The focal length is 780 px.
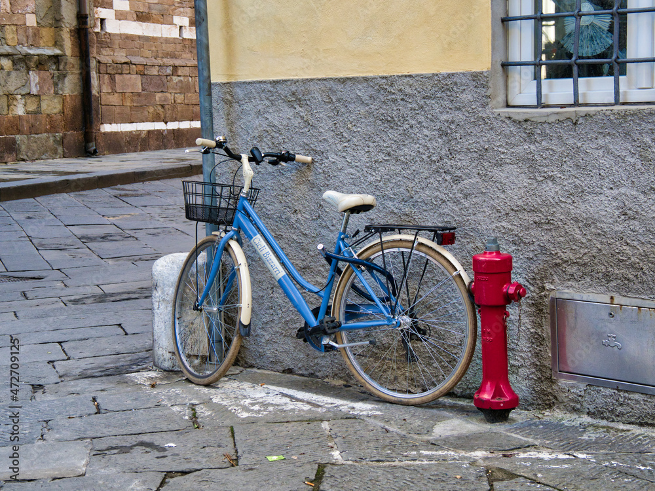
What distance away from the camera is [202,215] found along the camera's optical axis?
3.88m

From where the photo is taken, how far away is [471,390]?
3.58m

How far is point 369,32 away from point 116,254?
4790 mm

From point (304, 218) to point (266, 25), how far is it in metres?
1.02

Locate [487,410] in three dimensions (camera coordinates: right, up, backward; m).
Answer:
(0.66, -0.68, -3.25)

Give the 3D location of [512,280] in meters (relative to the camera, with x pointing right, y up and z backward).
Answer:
(0.81, -0.15, -3.41)

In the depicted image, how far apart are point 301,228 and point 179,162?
11.1 metres

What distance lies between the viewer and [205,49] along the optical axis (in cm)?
427

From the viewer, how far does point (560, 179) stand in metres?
3.24

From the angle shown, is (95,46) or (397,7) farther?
(95,46)

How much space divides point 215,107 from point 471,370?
1.95 m

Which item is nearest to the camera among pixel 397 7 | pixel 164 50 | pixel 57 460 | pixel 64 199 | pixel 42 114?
pixel 57 460

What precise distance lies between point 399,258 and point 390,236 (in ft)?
0.54

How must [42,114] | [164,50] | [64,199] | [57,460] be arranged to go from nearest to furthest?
[57,460] → [64,199] → [42,114] → [164,50]

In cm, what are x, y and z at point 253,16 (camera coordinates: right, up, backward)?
(-39, 120, -410)

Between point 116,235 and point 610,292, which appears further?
point 116,235

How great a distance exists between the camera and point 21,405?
3.67 meters

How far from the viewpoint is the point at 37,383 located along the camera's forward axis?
4039mm

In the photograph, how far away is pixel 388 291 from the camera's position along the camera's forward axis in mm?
3477

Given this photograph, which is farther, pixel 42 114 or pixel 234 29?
pixel 42 114

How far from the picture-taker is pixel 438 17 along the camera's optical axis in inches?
137

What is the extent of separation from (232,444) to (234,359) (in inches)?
31.3

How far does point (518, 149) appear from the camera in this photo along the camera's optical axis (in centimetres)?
333
